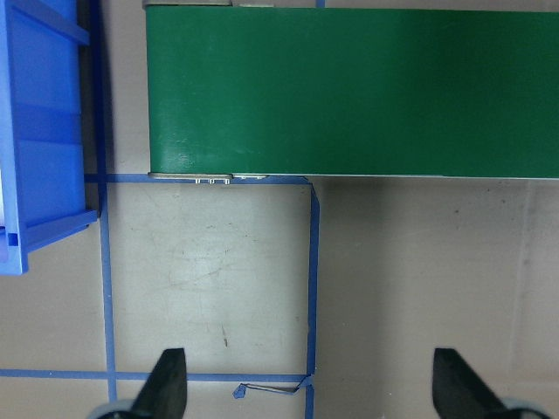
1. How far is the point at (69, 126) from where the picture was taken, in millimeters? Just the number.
416
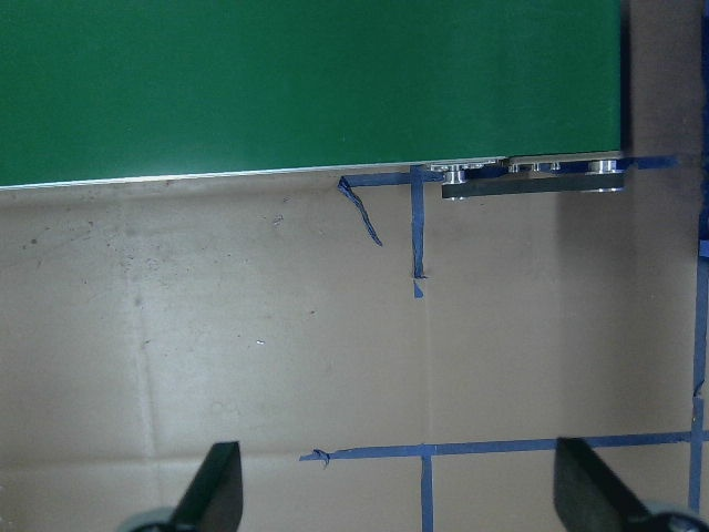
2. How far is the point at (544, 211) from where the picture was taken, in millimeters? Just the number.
431
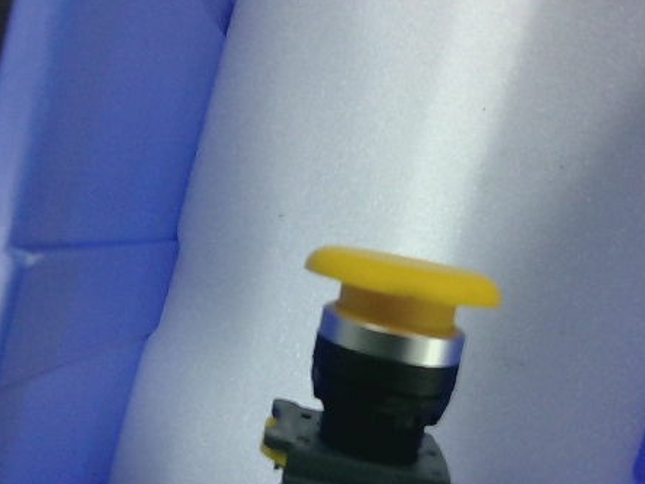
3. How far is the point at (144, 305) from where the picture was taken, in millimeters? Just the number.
214
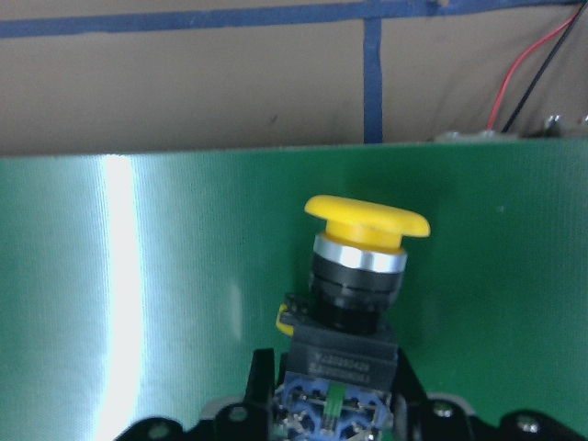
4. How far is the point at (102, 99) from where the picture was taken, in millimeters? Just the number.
247
